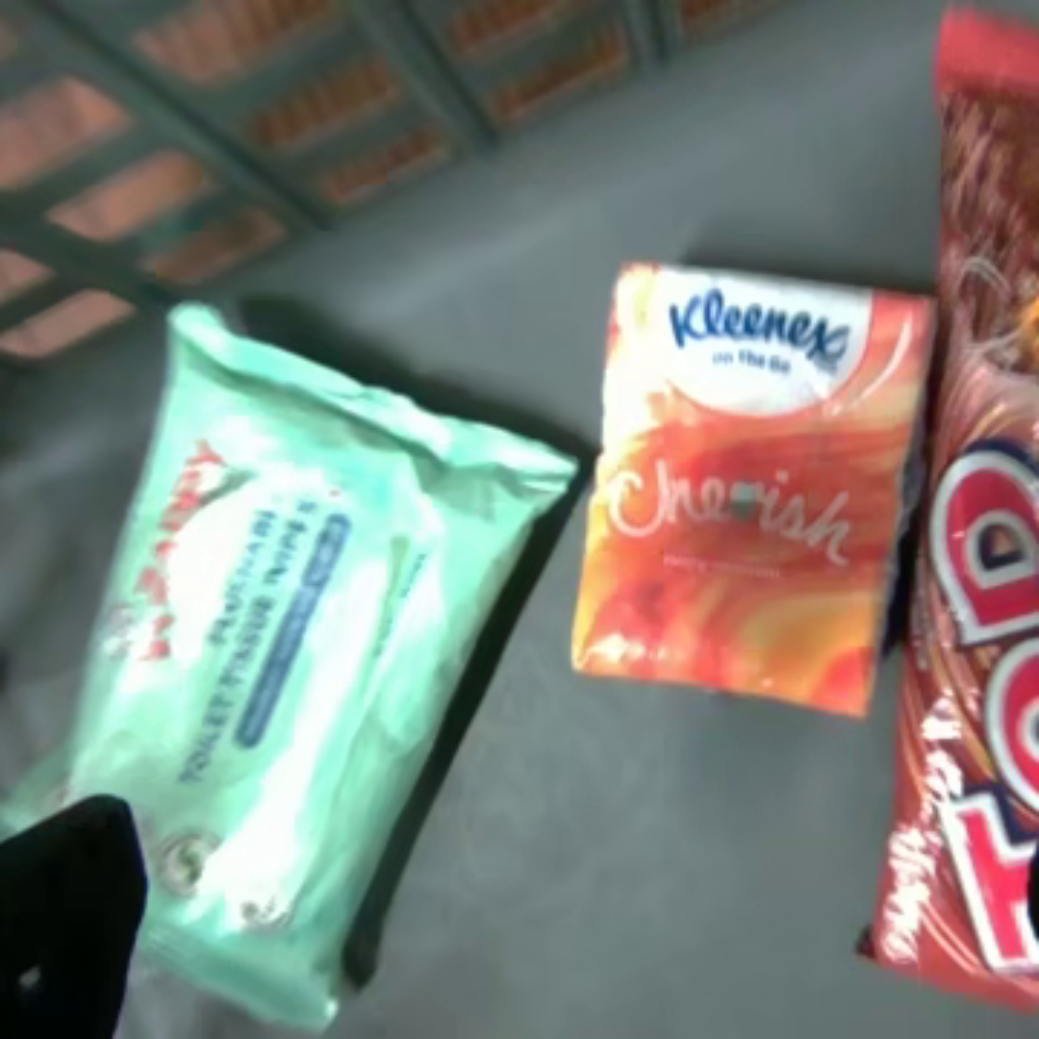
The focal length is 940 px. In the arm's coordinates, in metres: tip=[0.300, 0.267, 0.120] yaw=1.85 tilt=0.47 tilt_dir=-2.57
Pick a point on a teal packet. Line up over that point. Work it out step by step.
Teal packet: at (336, 509)
Spot straight below the gripper: (641, 682)
Gap right in the picture ≈ -0.058 m
Gap up in the picture ≈ 0.035 m
Picture right, in the arm's axes = (cos(yaw), sin(yaw)) = (cos(1.85), sin(1.85)) = (-0.276, 0.961)
Picture up, in the arm's axes = (-sin(yaw), cos(yaw)) = (-0.961, -0.276)
Move = gap right × picture right + gap up × picture up = -0.058 × (-0.276, 0.961) + 0.035 × (-0.961, -0.276) = (-0.018, -0.065) m
New position = tip + move = (0.300, 0.267) + (-0.018, -0.065) = (0.282, 0.202) m
Distance to move = √((-0.018)² + (-0.065)²) = 0.067 m
Lined up before the move (within 0.02 m)? 0.067 ≥ 0.02, so no
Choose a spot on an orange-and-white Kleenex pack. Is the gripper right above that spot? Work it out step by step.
Orange-and-white Kleenex pack: at (766, 365)
Spot straight below the gripper: (641, 682)
Gap right in the picture ≈ 0.023 m
Gap up in the picture ≈ 0.061 m
Picture right, in the arm's axes = (cos(yaw), sin(yaw)) = (cos(1.85), sin(1.85)) = (-0.276, 0.961)
Picture up, in the arm's axes = (-sin(yaw), cos(yaw)) = (-0.961, -0.276)
Move = gap right × picture right + gap up × picture up = 0.023 × (-0.276, 0.961) + 0.061 × (-0.961, -0.276) = (-0.065, 0.005) m
New position = tip + move = (0.300, 0.267) + (-0.065, 0.005) = (0.235, 0.272) m
Distance to move = √((-0.065)² + 0.005²) = 0.065 m
Lined up (within 0.02 m)? 0.065 ≥ 0.02, so no
